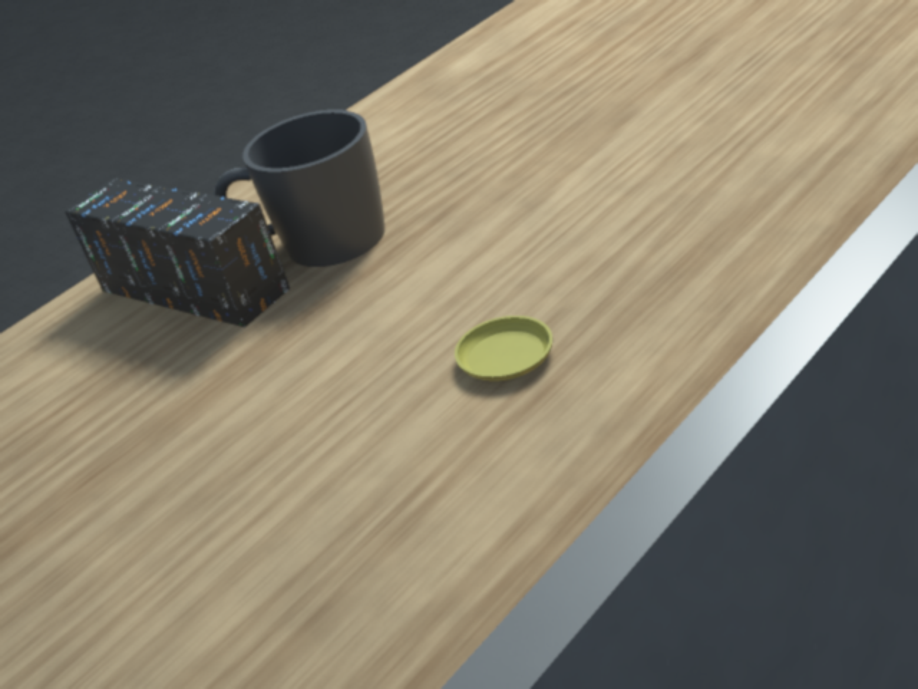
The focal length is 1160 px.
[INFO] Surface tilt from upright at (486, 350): 90 deg
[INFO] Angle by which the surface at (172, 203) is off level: 0 deg
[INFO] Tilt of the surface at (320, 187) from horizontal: 87 deg
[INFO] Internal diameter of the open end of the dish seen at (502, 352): 0.06 m
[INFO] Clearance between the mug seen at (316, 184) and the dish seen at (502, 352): 0.16 m
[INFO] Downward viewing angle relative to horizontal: 35 deg
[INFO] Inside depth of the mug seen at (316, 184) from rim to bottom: 0.09 m
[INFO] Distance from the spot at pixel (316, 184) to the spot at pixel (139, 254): 0.15 m
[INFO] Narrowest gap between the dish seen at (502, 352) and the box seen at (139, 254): 0.18 m
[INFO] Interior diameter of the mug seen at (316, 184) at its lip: 0.09 m
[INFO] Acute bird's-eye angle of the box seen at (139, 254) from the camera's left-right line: 34 deg
